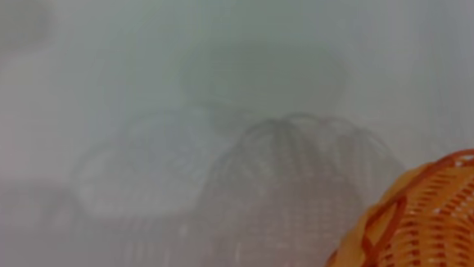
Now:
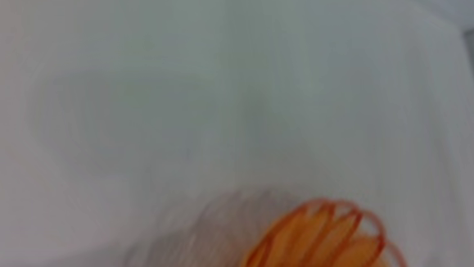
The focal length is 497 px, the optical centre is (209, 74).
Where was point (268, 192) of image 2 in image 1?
[445, 146]
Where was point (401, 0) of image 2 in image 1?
out of view
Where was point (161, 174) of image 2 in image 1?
[354, 114]
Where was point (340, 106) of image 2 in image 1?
out of view
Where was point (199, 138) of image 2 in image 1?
[386, 90]
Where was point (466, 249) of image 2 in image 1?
out of view
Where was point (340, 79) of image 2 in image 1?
out of view
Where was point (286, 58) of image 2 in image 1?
[469, 25]
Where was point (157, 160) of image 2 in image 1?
[351, 102]
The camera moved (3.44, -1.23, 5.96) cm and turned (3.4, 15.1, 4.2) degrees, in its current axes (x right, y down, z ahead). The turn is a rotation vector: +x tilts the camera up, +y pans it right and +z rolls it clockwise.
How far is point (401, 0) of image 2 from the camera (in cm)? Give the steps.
In image 1: out of view, so can't triangulate
Estimated depth ≈ 64.1 cm
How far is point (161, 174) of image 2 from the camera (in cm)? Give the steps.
In image 1: (354, 114)
Lens distortion: small
Without the rotation = (354, 114) rotated by (-3.4, -15.1, -4.2) degrees = (223, 136)
Disparity in x = 223 − 161 = 62 px
Pixels from centre = 223 − 209 = 14 px
Depth = (focal length × move right − pixels from centre × move ahead) / disparity = (497 × 3.44 − 14 × 5.96) / 62 = (1709.68 − 83.44) / 62 = 1626.24 / 62 = 26.2 cm
